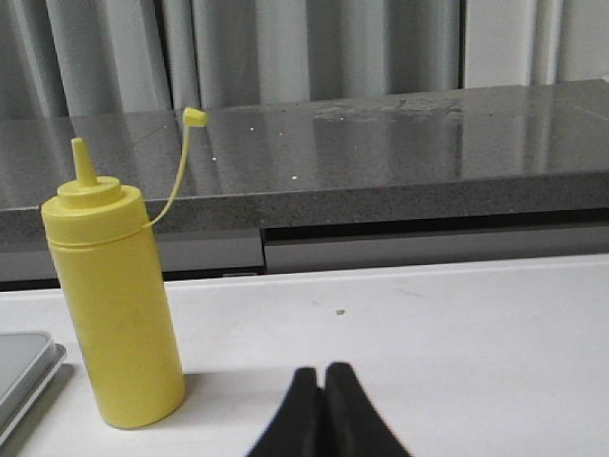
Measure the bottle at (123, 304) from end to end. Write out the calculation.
Actual size ≈ 19.9 cm
Edges: (72, 140), (159, 419)
Size in the image = √((159 - 72)² + (419 - 140)²) = 292 px
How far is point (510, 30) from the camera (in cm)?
107.9
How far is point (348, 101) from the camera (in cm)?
107.7
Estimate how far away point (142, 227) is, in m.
0.357
